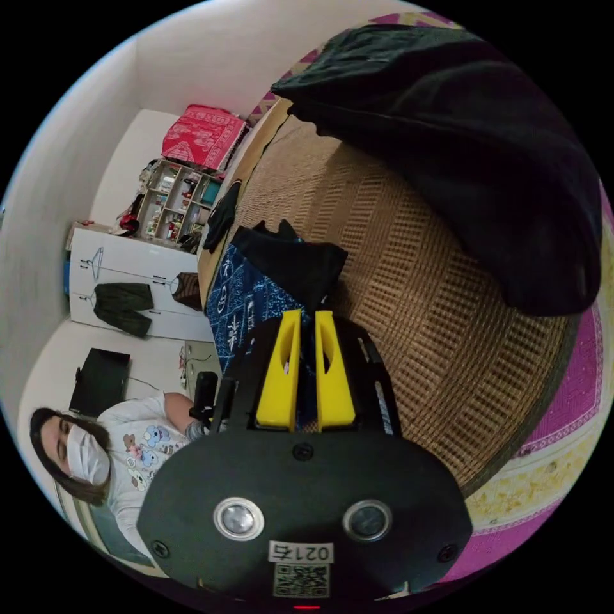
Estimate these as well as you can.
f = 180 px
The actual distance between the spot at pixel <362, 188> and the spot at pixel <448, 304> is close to 185 mm.
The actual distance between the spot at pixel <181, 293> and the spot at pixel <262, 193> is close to 2457 mm.
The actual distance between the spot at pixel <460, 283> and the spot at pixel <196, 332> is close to 3291 mm.
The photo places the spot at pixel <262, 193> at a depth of 494 mm.
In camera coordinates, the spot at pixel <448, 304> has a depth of 127 mm.
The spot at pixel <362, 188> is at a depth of 206 mm.
